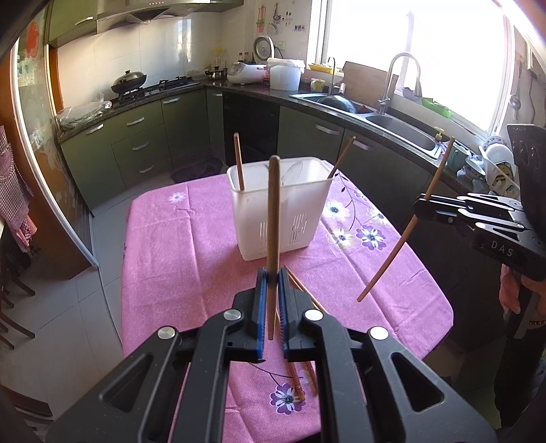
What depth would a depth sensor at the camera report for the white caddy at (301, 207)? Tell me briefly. About 11.9 inches from the camera.
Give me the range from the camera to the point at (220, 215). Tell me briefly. Looks like 17.3 inches.
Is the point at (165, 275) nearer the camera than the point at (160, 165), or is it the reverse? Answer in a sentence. The point at (165, 275) is the nearer one.
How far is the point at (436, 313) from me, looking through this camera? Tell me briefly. Looks like 11.2 inches.
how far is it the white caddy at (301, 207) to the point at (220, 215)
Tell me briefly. Roughly 8.1 inches.
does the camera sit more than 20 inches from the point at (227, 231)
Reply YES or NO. NO
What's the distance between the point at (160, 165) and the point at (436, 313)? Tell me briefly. Around 77.5 inches, point to point.
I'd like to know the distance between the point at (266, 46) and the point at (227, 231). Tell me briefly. Somewhere around 61.1 inches.
